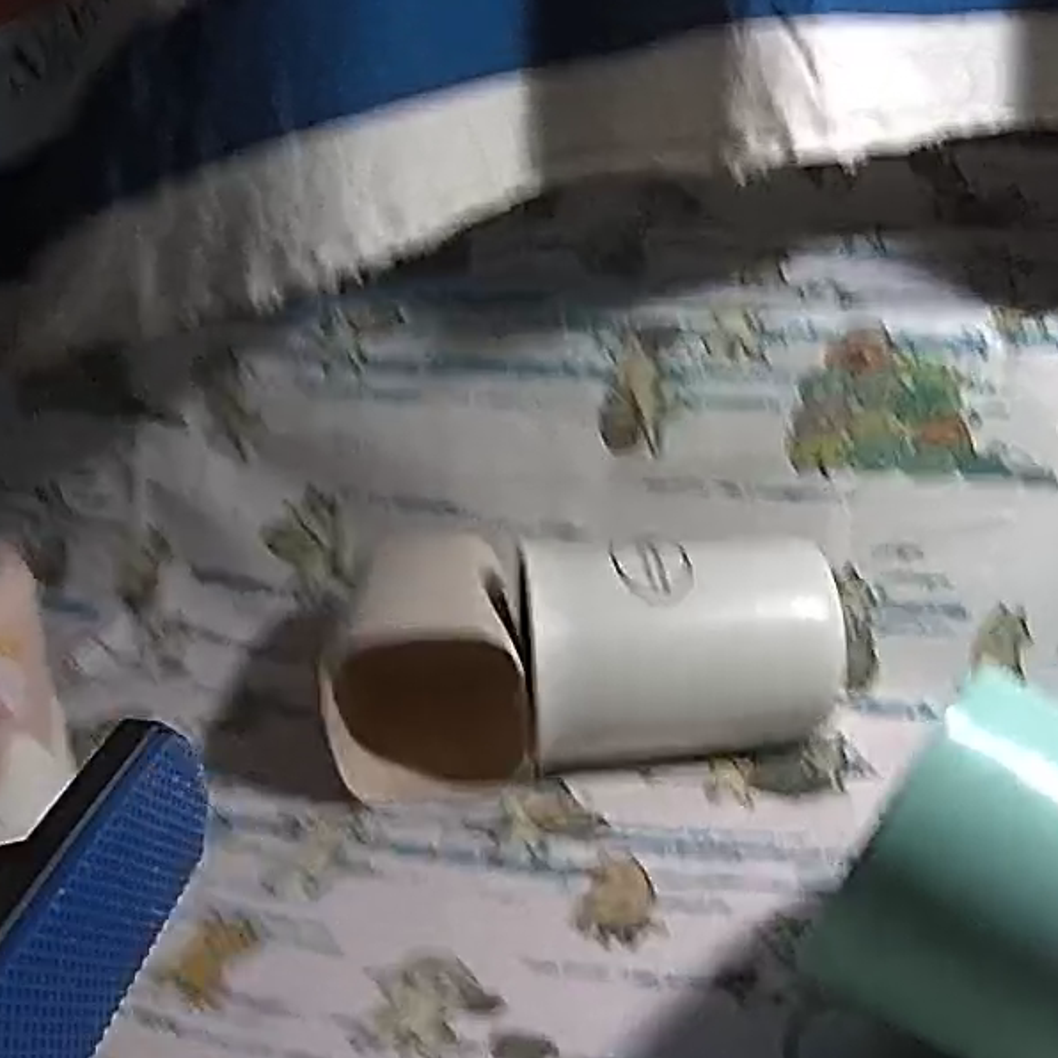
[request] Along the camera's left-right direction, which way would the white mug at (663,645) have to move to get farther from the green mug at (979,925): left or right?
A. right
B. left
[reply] B. left
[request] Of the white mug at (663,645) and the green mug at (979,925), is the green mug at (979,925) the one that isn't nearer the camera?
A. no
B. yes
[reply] A. no
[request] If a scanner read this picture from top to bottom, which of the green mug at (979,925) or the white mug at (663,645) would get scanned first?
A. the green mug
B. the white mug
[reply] B. the white mug
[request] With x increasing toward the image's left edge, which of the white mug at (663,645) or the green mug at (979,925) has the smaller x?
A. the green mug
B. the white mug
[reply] A. the green mug
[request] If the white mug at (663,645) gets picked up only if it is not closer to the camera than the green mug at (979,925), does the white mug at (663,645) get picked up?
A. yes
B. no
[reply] A. yes
